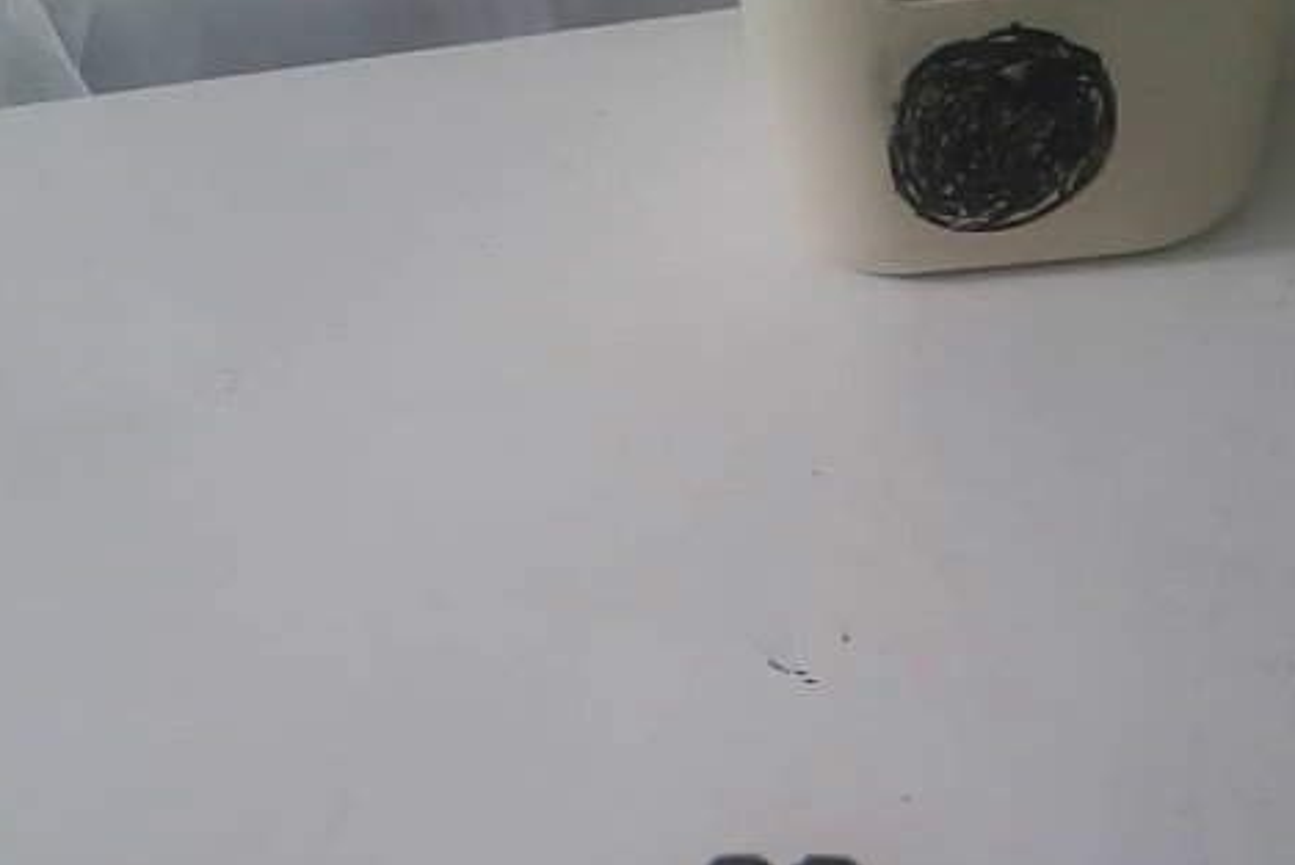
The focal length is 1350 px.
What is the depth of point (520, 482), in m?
0.399
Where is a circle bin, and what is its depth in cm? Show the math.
Pixel: (1003, 131)
Edges: (774, 132), (1263, 132)
Size in pixels = 1263 - 774 = 489 px
Physical size ≈ 14.4 cm
Distance from the camera = focal length × physical size / size in pixels = 1350 × 14.4 / 489 = 39.8 cm
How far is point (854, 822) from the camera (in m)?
0.286
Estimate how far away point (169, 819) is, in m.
0.317
